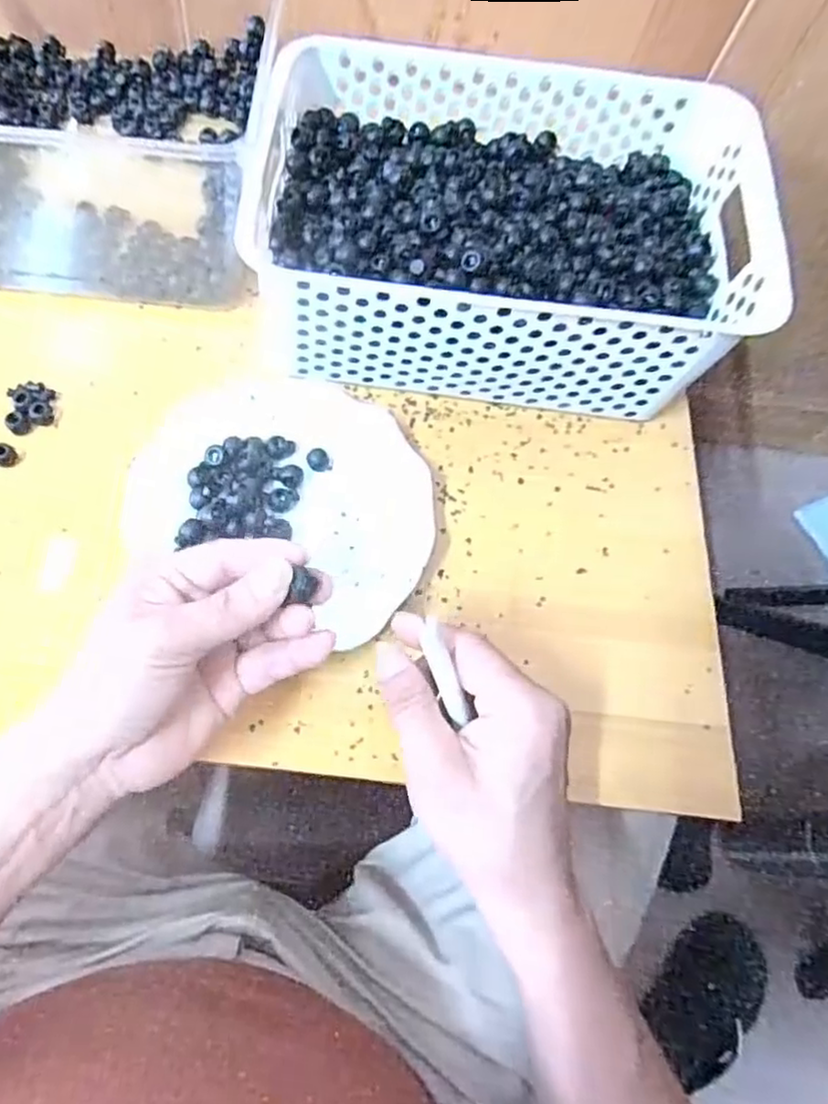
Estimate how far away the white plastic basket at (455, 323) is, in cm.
44.6
